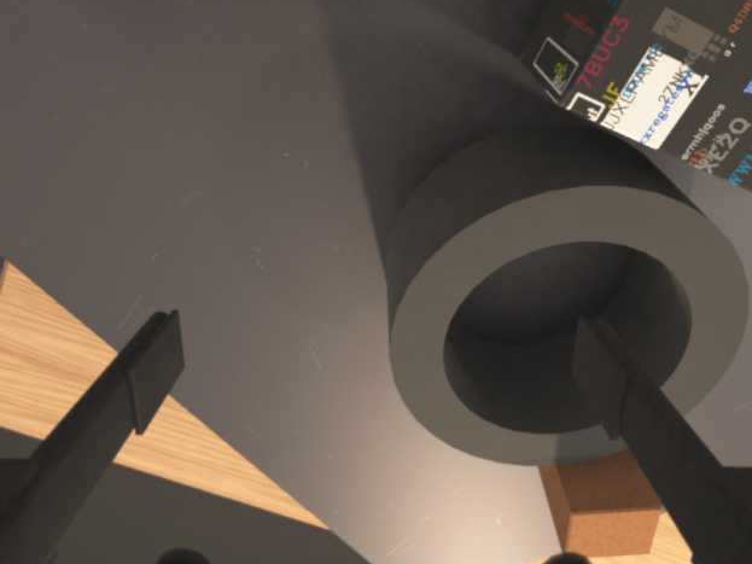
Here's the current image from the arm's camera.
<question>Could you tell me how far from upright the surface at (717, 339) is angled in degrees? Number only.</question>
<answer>90</answer>
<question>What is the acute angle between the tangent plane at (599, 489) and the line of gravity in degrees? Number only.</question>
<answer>0</answer>
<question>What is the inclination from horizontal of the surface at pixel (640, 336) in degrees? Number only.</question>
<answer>90</answer>
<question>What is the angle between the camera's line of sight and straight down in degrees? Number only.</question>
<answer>33</answer>
